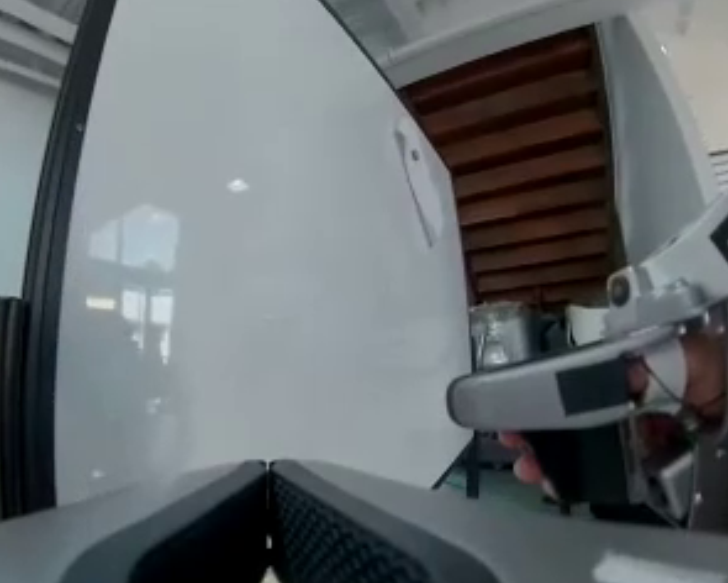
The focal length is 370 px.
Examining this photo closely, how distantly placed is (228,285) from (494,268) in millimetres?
3139

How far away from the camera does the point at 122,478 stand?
0.187m

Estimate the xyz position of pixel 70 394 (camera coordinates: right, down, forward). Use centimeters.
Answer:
(-15.8, 6.1, 16.1)

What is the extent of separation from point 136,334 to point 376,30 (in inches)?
84.58

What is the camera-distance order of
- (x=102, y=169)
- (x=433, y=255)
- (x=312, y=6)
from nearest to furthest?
(x=102, y=169) → (x=312, y=6) → (x=433, y=255)

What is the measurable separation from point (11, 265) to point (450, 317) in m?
1.777

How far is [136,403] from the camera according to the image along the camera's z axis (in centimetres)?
20.4

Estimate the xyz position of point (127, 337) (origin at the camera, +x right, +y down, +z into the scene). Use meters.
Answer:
(-0.146, 0.031, 0.201)

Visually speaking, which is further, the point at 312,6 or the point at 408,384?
the point at 408,384

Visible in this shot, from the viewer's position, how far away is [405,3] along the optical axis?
4.999ft

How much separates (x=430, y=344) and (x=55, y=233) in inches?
30.27

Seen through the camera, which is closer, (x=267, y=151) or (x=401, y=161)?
(x=267, y=151)

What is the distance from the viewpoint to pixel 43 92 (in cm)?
126.3

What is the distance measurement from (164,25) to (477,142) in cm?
243.0

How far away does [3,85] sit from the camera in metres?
1.068

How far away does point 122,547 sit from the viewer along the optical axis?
5.3cm

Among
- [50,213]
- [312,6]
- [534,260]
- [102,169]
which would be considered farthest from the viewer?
[534,260]

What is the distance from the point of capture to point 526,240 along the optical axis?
293.1cm

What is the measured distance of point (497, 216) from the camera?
2715 mm

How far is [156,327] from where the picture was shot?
224 millimetres

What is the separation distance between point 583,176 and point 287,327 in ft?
8.741

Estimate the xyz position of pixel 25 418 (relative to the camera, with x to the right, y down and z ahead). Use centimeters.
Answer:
(-16.2, 6.8, 13.1)

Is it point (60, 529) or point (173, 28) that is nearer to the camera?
point (60, 529)
